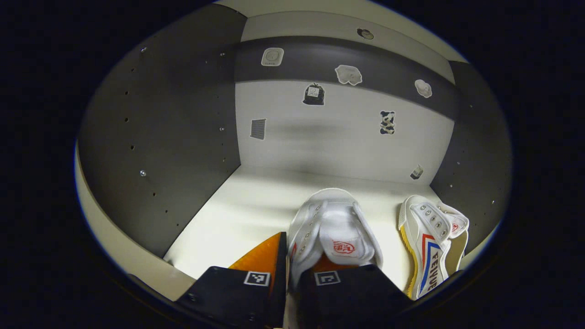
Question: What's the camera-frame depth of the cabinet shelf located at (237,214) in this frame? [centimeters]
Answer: 19.7 cm

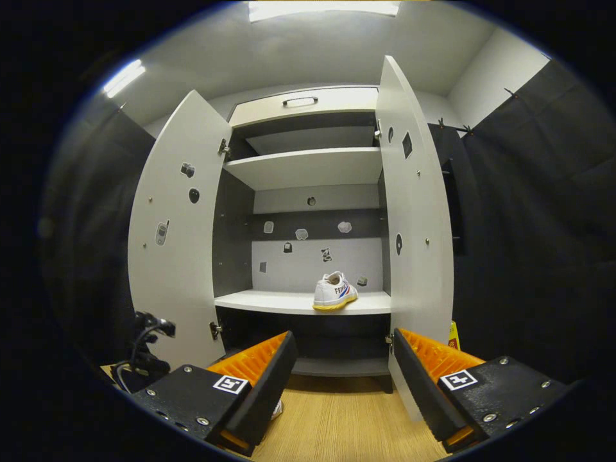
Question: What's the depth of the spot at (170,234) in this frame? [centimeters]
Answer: 37.9 cm

